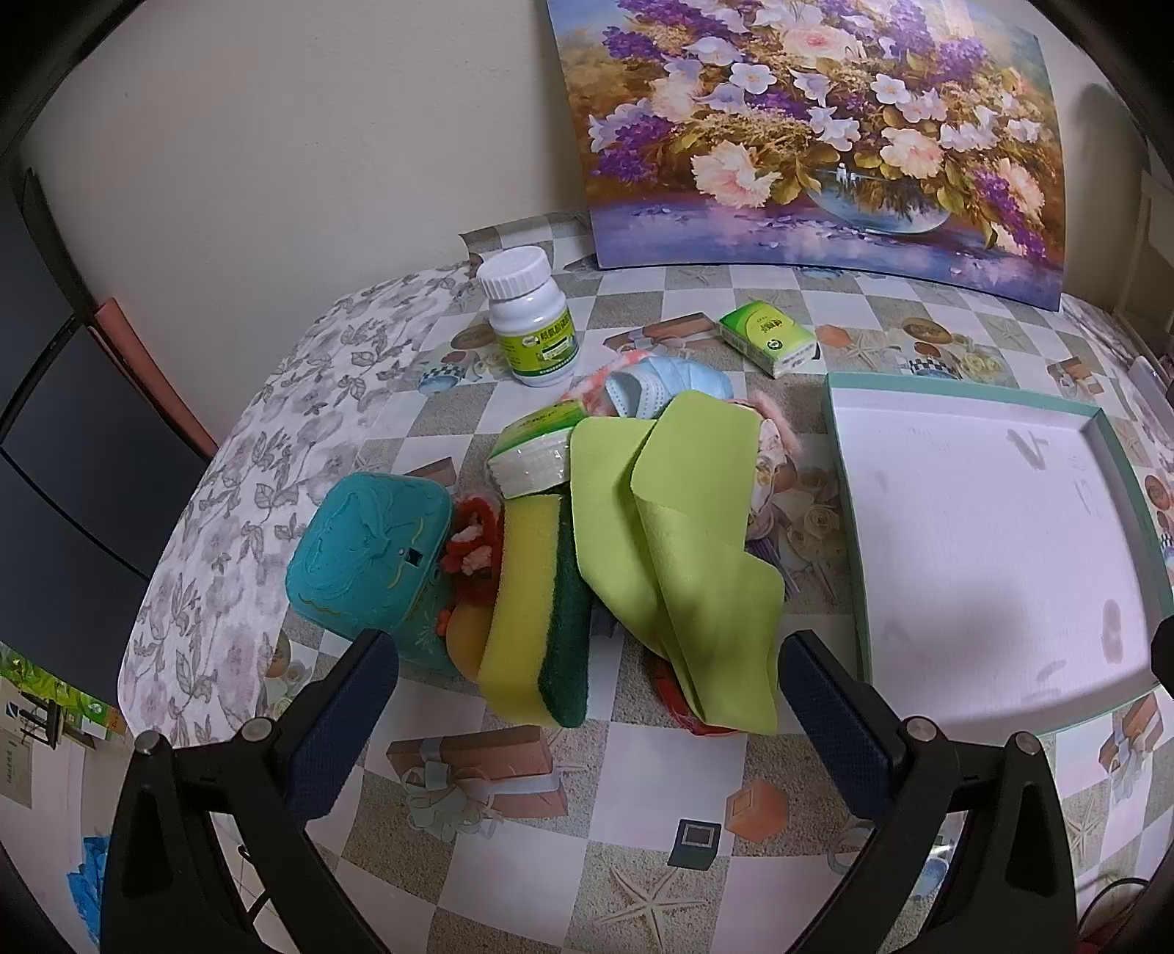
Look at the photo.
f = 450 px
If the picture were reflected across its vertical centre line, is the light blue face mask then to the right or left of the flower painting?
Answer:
Right.
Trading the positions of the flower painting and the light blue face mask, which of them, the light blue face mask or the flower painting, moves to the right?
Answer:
The light blue face mask.
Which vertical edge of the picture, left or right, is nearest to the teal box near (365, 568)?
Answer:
Left.
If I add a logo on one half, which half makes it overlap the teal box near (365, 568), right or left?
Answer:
Left.
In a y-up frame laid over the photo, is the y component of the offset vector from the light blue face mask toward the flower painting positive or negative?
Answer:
Positive.
